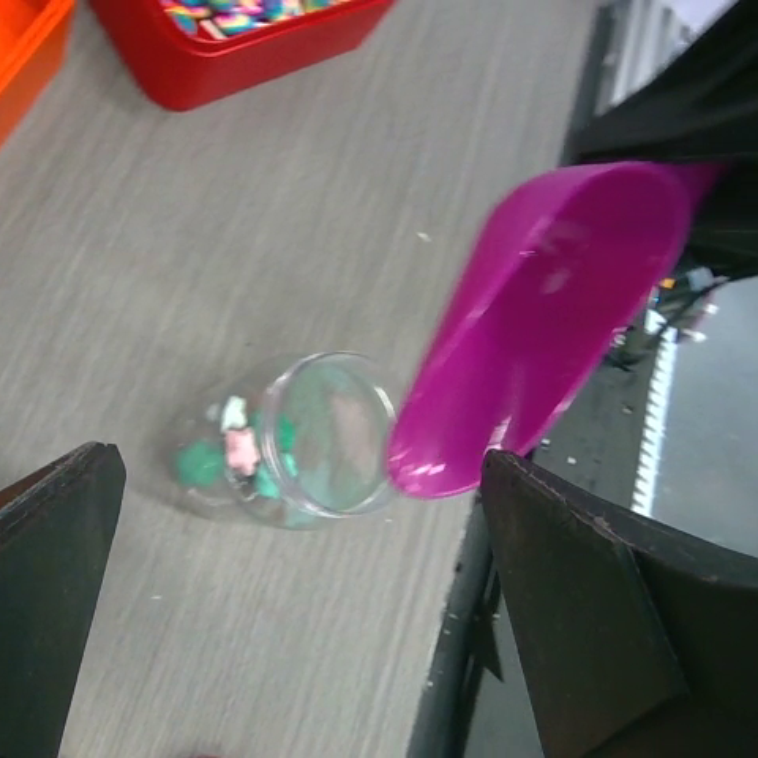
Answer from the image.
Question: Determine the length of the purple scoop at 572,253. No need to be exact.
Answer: 0.12 m

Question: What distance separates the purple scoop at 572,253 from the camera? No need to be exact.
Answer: 0.20 m

